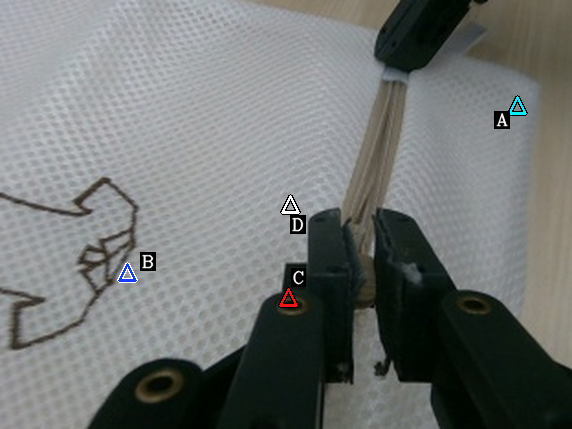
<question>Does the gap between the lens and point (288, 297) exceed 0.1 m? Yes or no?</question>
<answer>No.</answer>
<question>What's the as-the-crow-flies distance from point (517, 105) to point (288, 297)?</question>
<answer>Approximately 0.159 m.</answer>
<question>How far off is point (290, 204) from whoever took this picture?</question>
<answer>Approximately 0.157 m.</answer>
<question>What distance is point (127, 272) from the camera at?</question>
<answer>Approximately 0.146 m.</answer>
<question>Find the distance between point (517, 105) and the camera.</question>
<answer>Approximately 0.173 m.</answer>
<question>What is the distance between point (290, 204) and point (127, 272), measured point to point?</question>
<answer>Approximately 0.063 m.</answer>
